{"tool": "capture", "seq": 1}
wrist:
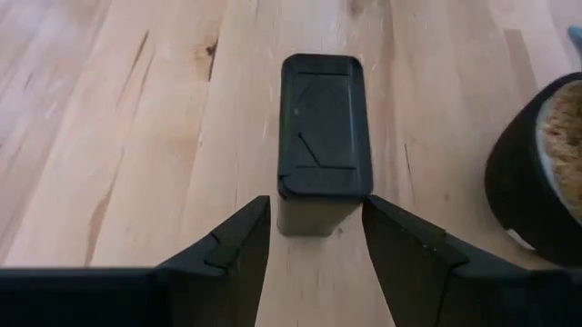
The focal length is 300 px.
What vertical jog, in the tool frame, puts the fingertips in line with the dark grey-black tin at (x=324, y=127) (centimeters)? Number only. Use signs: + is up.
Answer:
3.2
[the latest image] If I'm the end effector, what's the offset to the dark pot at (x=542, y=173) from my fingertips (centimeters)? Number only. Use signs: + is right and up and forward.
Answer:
9.4, 0.9, 1.6
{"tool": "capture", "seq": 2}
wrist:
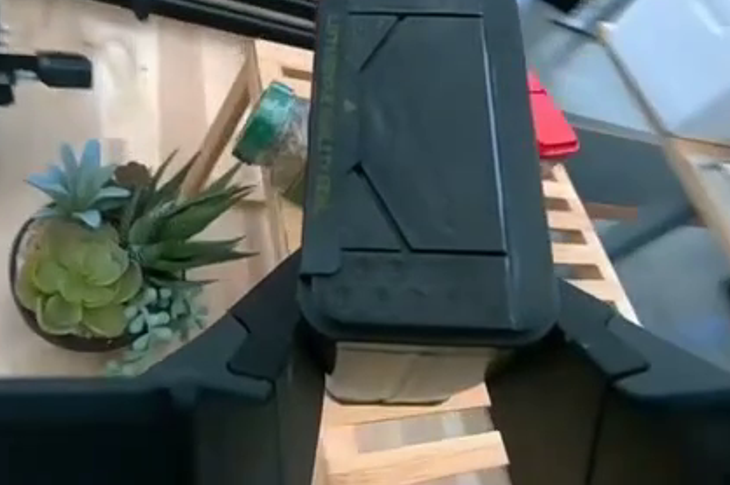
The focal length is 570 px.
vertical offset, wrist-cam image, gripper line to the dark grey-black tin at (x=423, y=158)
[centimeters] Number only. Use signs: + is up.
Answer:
3.1
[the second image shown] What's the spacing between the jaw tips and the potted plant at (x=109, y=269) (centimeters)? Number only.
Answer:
25.6
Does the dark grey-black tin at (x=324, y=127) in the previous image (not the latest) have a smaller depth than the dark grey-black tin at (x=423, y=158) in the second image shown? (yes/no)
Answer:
no
